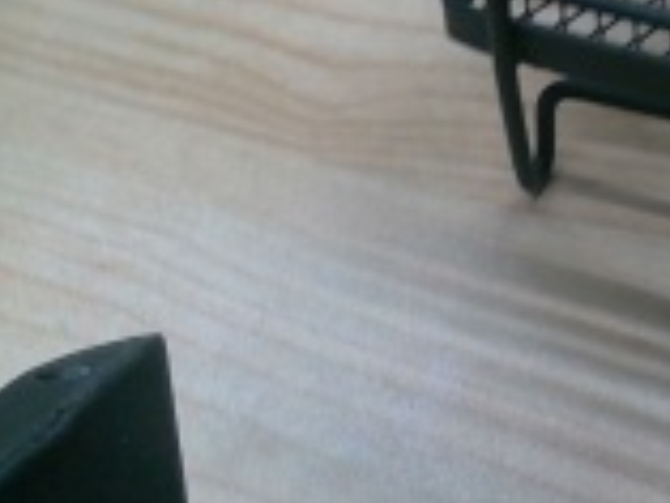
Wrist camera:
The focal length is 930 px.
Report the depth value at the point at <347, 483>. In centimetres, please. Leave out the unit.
11.3
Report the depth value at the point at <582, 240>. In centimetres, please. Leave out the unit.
12.4
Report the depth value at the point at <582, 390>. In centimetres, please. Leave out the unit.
11.1
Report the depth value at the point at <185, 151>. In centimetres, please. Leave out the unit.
15.1
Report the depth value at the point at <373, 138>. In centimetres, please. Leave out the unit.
14.3
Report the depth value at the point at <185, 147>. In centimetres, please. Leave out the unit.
15.1
